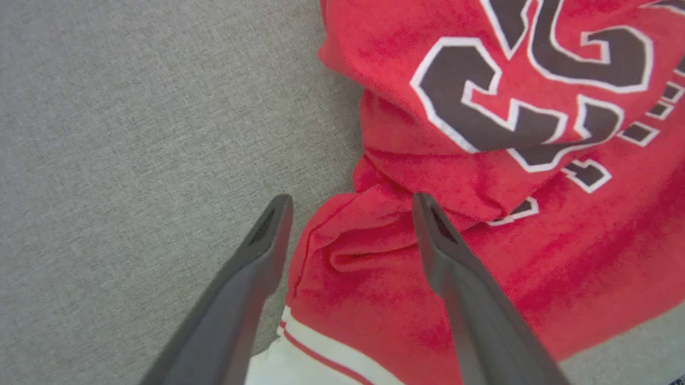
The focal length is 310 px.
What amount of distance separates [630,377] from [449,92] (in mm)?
194

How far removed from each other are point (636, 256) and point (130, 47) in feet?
0.82

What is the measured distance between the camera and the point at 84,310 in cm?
14.4

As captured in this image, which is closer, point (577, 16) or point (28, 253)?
point (577, 16)

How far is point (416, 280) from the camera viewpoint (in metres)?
0.13

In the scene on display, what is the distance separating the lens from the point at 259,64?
145mm

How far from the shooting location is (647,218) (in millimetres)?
123

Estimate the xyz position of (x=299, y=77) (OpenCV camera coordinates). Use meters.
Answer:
(-0.021, -0.056, 0.144)

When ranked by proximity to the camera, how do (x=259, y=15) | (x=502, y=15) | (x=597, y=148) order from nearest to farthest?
(x=502, y=15) → (x=597, y=148) → (x=259, y=15)

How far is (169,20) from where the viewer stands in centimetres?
14.5

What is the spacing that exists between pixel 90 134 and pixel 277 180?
0.10m

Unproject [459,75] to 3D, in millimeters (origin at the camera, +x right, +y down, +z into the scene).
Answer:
(40, -41, 102)

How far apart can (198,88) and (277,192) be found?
0.208 ft

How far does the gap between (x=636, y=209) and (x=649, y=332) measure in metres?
0.09

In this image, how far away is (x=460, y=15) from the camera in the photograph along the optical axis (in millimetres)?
98

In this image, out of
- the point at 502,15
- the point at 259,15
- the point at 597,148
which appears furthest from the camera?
the point at 259,15

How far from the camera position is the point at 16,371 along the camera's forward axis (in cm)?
14.5

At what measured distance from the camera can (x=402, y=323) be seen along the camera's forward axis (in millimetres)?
130

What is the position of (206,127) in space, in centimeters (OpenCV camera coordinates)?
(-6.5, -3.1, 14.4)

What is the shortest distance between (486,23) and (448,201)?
0.07 m

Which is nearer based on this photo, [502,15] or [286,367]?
[502,15]

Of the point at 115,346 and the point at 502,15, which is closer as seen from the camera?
the point at 502,15

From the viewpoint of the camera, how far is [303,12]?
145 millimetres
